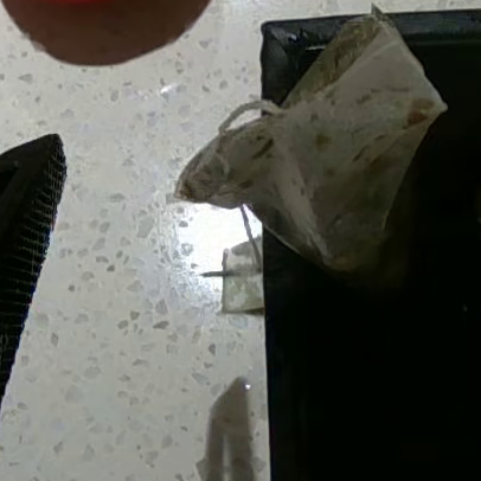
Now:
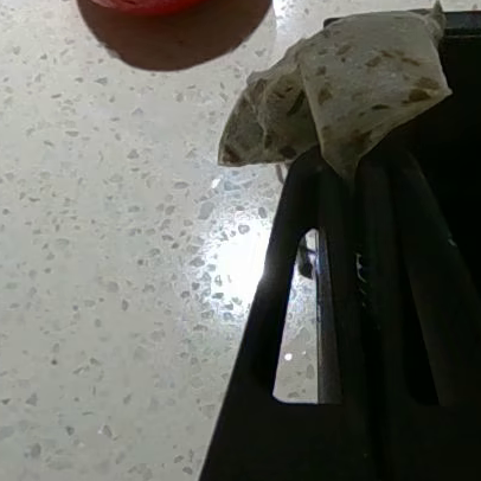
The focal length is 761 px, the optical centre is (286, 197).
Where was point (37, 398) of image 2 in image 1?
out of view
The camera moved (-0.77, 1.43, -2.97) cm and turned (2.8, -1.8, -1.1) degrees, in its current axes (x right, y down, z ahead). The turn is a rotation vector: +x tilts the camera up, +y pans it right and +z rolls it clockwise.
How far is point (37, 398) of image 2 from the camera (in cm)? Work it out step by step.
In image 1: out of view, so can't triangulate
Depth by eye ≈ 23.7 cm
